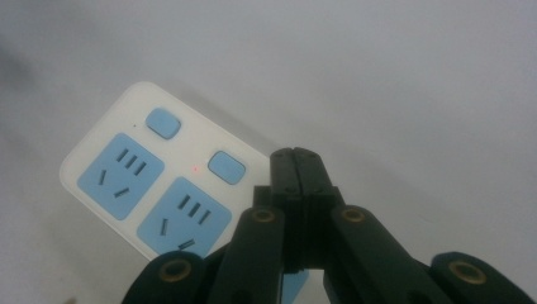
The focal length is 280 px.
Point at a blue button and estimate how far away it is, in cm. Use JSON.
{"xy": [162, 123], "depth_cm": 14.3}
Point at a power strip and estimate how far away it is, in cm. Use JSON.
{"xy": [158, 170], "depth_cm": 13.7}
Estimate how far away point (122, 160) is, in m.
0.14
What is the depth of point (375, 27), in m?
0.19
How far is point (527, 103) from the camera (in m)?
0.17
